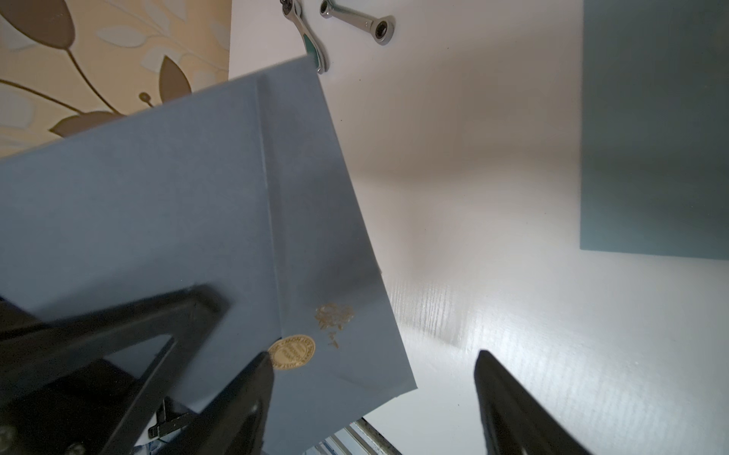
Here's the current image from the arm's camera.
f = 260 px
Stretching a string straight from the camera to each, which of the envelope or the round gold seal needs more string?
the round gold seal
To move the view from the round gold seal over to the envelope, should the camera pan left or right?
left
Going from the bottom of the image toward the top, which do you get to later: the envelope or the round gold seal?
the envelope
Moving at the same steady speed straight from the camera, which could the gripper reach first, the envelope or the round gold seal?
the envelope
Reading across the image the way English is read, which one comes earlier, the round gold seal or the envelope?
the envelope
